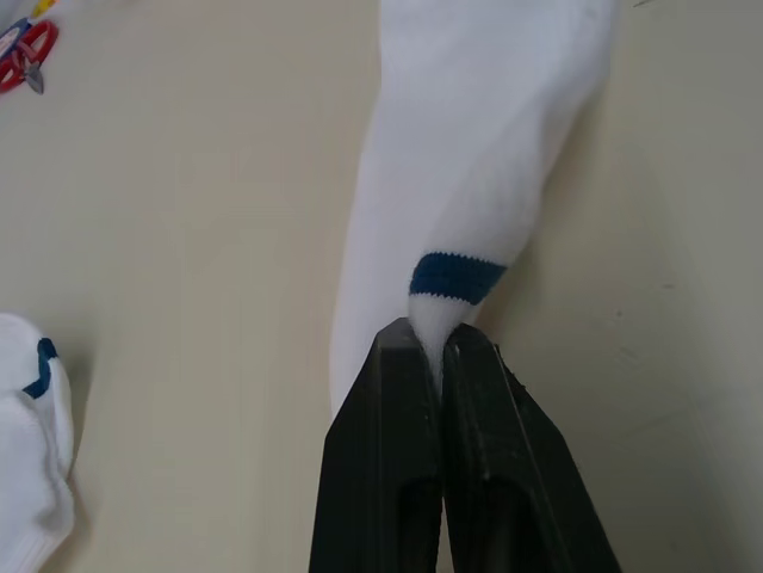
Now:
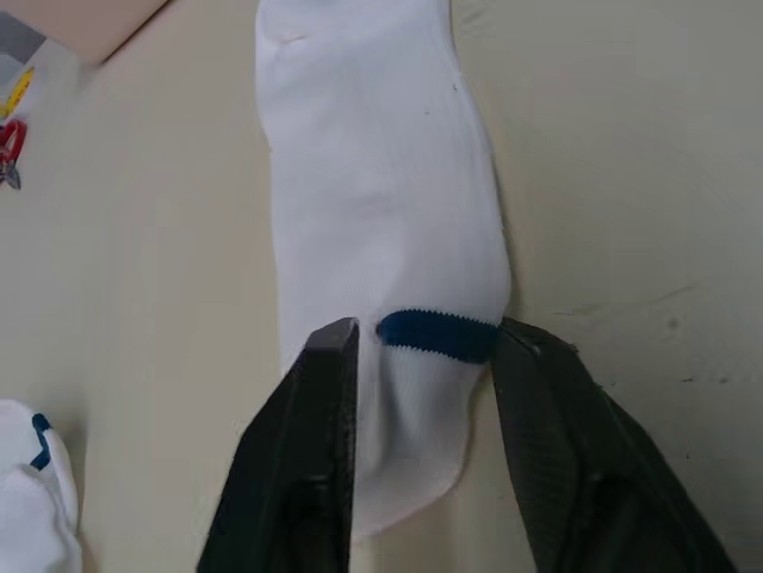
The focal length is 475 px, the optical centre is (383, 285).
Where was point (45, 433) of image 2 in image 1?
[50, 362]
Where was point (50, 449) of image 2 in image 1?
[52, 379]
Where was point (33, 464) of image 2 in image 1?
[28, 391]
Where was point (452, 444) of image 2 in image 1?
hidden
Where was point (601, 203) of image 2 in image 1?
out of view
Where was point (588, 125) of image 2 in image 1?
out of view
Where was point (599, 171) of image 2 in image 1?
out of view
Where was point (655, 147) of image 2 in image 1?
out of view
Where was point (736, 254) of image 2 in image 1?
out of view
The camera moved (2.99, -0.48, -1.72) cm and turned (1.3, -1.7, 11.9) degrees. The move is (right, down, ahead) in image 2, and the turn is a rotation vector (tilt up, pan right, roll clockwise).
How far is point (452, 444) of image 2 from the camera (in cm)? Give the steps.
Same point in image 1: hidden, so can't triangulate
Depth by eye ≈ 9.5 cm
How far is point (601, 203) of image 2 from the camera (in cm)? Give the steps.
Same point in image 1: out of view, so can't triangulate
Depth by eye ≈ 9.8 cm
